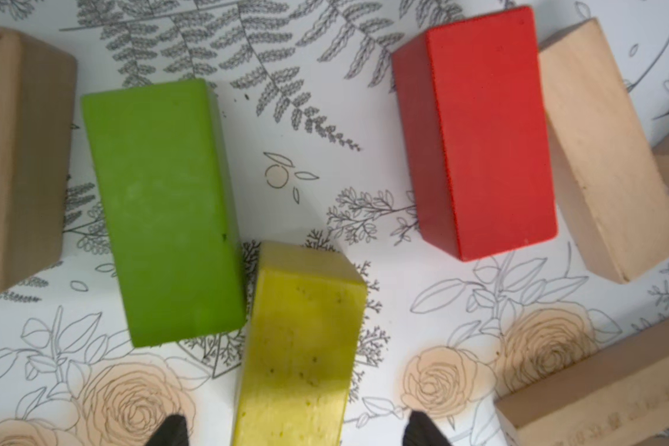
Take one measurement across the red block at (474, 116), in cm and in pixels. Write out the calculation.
Actual size ~ 5.8 cm
Edge pixels: (459, 21), (498, 253)
Apparent size = sqrt((498 - 459)**2 + (253 - 21)**2) = 235 px
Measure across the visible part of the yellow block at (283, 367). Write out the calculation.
Actual size ~ 3.0 cm
Edge pixels: (242, 361), (351, 378)
Apparent size = sqrt((351 - 242)**2 + (378 - 361)**2) = 110 px
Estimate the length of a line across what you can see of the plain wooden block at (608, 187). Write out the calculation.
Actual size ~ 7.6 cm
Edge pixels: (548, 39), (643, 274)
Apparent size = sqrt((643 - 548)**2 + (274 - 39)**2) = 253 px
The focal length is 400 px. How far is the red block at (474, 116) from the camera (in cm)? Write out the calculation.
Distance from the camera = focal length * actual size / apparent size = 400 * 5.8 / 235 = 9.9 cm
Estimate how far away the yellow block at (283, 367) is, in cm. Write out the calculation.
Distance from the camera = focal length * actual size / apparent size = 400 * 3.0 / 110 = 10.9 cm
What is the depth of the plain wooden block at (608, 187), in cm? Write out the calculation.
Distance from the camera = focal length * actual size / apparent size = 400 * 7.6 / 253 = 12.0 cm
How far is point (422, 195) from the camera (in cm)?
12.4
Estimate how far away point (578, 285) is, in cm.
14.1
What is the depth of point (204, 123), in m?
0.097
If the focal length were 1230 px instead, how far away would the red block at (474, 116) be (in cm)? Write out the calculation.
Distance from the camera = focal length * actual size / apparent size = 1230 * 5.8 / 235 = 30.4 cm
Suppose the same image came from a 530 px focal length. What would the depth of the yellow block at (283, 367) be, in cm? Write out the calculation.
Distance from the camera = focal length * actual size / apparent size = 530 * 3.0 / 110 = 14.5 cm
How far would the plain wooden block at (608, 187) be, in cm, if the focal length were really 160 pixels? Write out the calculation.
Distance from the camera = focal length * actual size / apparent size = 160 * 7.6 / 253 = 4.8 cm
